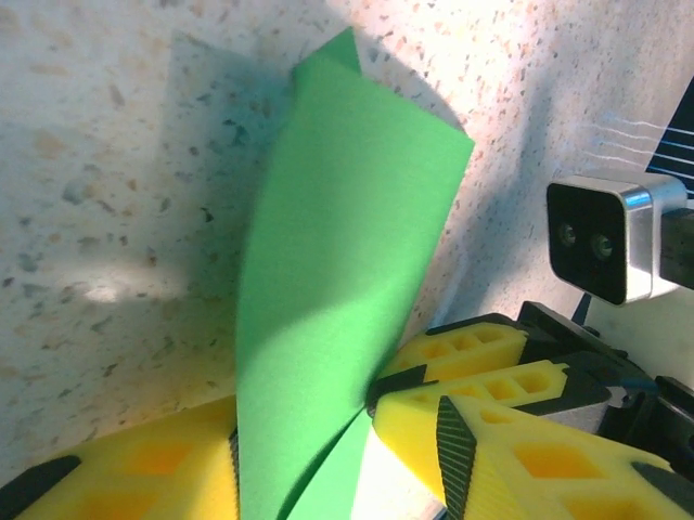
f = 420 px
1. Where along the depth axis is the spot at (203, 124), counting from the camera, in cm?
6.9 centimetres
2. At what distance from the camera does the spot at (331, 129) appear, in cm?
8.7 centimetres
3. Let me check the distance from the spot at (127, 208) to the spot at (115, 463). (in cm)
3.9 centimetres
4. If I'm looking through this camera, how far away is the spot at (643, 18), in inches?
9.4 inches
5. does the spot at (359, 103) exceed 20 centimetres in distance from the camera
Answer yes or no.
no
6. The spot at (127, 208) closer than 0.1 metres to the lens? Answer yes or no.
yes
